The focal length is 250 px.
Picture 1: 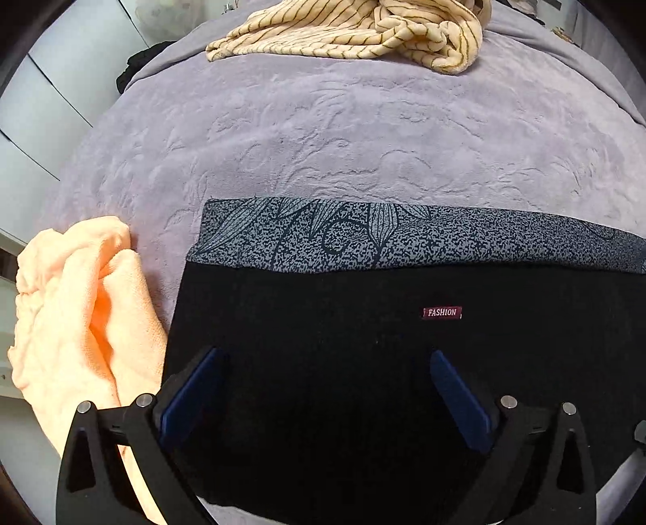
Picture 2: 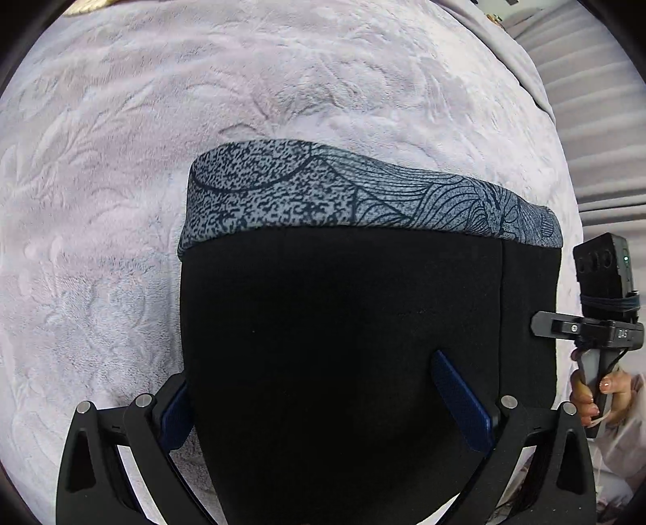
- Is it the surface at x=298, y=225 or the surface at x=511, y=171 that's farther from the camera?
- The surface at x=511, y=171.
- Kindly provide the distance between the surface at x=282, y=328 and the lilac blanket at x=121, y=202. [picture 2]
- Approximately 10.2 centimeters.
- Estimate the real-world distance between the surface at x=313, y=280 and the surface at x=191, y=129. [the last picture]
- Approximately 10.4 centimeters.
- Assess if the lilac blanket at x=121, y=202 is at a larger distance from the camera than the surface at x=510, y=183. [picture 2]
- No.
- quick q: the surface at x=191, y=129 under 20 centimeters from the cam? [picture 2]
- Yes.
